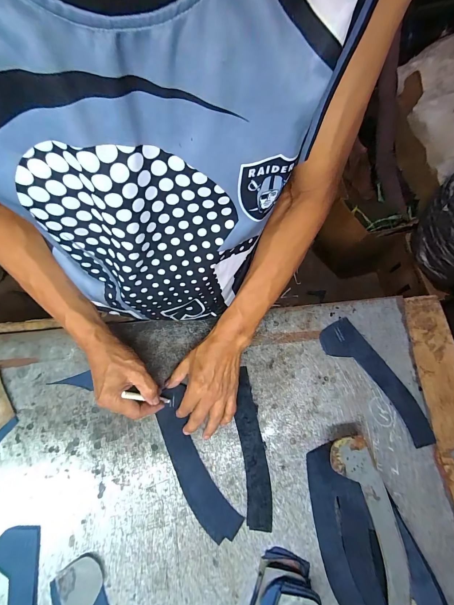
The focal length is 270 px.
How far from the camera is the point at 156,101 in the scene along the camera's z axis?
0.529 ft

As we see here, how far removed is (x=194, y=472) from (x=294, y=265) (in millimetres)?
337

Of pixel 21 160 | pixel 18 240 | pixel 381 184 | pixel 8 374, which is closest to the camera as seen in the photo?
pixel 21 160

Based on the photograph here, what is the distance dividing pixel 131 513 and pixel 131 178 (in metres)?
0.446

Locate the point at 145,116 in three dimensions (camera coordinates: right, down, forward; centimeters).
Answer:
(-5.1, -11.8, 16.8)

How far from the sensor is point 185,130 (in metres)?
0.181

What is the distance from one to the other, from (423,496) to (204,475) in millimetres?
327

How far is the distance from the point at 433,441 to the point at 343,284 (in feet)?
3.526

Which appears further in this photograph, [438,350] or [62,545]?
[438,350]

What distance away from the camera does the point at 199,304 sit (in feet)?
1.228

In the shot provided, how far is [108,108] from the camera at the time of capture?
15.7 cm

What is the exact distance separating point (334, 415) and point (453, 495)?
20.0cm

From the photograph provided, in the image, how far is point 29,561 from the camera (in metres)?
0.364

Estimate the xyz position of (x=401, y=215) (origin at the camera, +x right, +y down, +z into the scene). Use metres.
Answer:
(0.846, -0.419, 1.285)

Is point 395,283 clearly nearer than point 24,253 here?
No

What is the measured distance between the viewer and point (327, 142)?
251 millimetres

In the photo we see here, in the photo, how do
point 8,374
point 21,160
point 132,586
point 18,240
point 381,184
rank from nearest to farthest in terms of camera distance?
point 21,160
point 18,240
point 132,586
point 8,374
point 381,184

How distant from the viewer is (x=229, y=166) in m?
0.210

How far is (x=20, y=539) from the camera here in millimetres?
370

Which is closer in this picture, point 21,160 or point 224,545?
point 21,160

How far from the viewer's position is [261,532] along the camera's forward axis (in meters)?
0.382

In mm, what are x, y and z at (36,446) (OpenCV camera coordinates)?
(-287, 217, 401)

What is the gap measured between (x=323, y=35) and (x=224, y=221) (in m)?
0.146
